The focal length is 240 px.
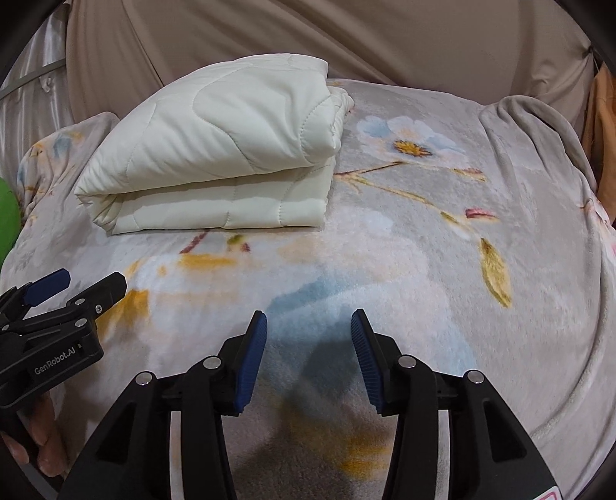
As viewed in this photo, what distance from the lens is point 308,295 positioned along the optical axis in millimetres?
139

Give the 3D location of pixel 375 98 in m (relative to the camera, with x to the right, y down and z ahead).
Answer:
(0.121, -0.292, 0.350)

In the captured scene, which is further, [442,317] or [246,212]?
[246,212]

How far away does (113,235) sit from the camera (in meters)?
0.188

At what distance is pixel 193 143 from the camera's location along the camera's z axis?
0.124 m

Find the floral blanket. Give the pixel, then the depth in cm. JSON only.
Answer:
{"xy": [442, 269], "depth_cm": 14.8}

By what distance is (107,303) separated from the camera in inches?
4.05

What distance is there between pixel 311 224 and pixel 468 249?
12.7cm

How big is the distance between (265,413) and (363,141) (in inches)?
12.43

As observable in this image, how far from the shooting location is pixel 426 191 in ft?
0.690

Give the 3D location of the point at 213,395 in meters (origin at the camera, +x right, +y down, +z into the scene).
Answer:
(-0.031, 0.044, 0.064)

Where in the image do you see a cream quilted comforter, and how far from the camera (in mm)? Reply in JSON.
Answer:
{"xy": [223, 153], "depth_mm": 127}

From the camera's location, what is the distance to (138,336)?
119 mm

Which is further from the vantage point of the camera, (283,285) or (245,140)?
(283,285)

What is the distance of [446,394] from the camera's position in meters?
0.062

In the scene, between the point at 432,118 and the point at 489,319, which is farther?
the point at 432,118

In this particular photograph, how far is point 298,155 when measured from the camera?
0.127m

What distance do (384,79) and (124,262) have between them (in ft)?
2.051

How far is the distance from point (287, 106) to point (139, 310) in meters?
0.163
